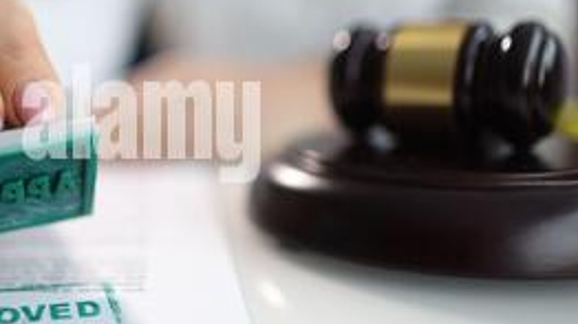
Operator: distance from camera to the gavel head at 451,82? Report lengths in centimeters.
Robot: Looks like 41cm.
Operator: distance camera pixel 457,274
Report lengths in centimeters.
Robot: The depth is 37cm.
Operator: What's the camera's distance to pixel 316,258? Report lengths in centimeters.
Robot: Maybe 41cm.
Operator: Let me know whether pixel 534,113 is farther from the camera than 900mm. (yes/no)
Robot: No.
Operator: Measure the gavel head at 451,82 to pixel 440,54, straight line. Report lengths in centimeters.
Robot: About 1cm.
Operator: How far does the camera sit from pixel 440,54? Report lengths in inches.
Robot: Looks like 16in.
